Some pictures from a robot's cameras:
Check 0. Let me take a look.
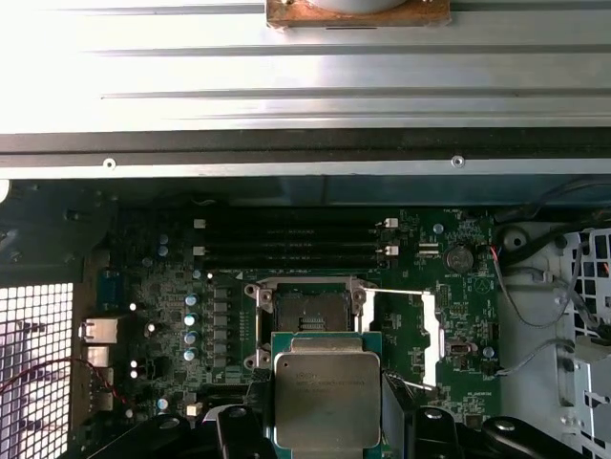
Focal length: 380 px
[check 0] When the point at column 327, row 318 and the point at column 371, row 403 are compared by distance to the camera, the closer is the point at column 371, row 403.
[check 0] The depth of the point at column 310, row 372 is 0.145 m.
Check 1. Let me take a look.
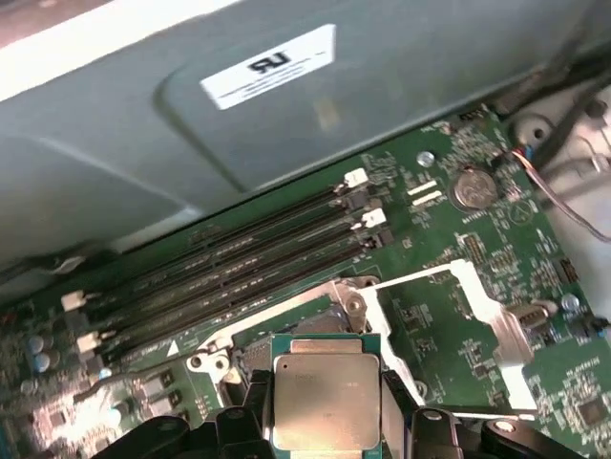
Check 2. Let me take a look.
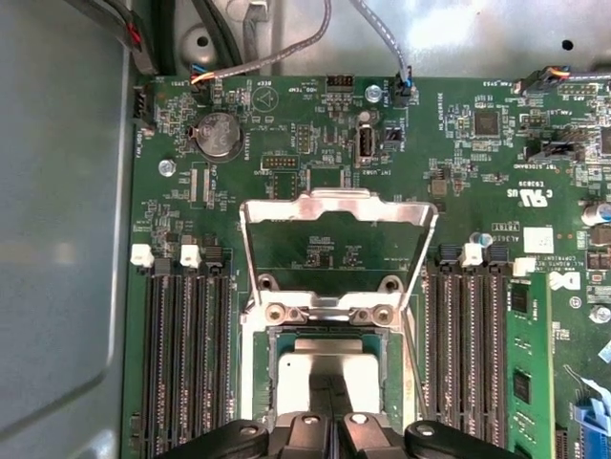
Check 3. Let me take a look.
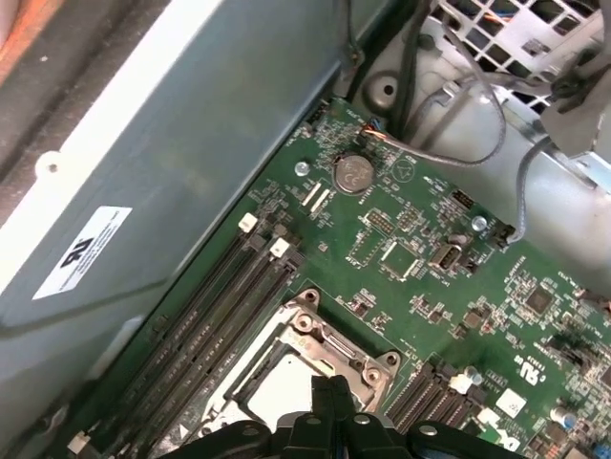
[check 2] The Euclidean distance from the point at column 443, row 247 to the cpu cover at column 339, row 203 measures 0.062 m.
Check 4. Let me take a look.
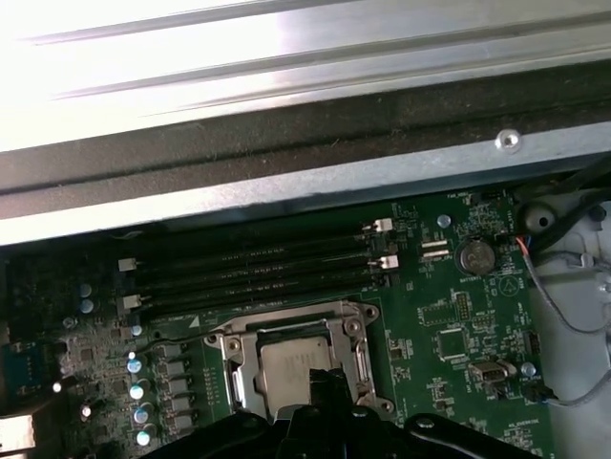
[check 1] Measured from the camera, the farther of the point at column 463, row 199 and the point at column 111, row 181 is the point at column 463, row 199.
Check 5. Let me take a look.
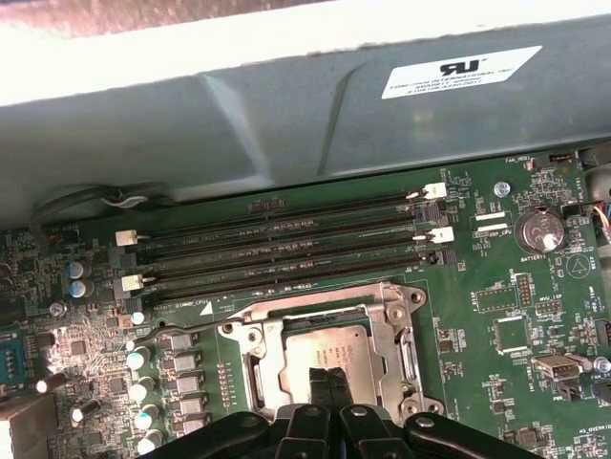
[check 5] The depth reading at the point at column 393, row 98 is 0.092 m.
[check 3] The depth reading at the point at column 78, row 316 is 0.126 m.
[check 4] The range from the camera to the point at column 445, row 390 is 0.221 m.
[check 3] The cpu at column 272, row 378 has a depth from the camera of 0.198 m.
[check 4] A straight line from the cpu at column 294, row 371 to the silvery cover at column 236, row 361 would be 0.035 m long.
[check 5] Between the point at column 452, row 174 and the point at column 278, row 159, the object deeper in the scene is the point at column 452, row 174.
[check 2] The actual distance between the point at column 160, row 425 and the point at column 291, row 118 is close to 0.149 m.
